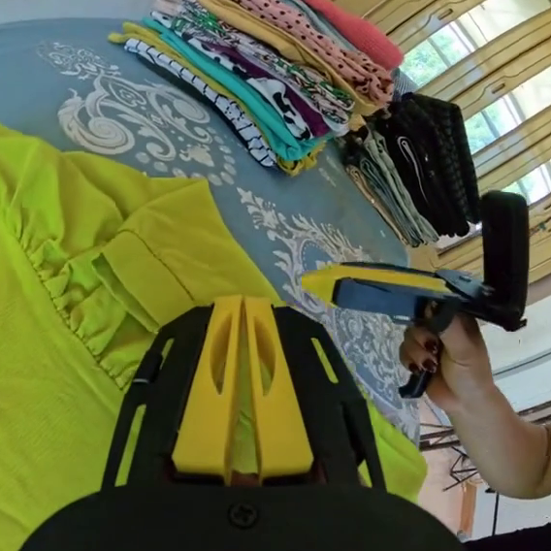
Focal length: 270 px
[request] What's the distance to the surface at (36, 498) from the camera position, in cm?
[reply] 7.8 centimetres.
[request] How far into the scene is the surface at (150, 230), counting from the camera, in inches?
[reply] 7.9 inches.
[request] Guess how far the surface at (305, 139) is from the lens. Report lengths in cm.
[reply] 39.7 centimetres.
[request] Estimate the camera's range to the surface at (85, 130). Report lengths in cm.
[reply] 23.0 centimetres.
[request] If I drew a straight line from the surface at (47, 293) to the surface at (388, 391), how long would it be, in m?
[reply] 0.466 metres.
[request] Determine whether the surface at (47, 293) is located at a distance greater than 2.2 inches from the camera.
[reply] Yes.
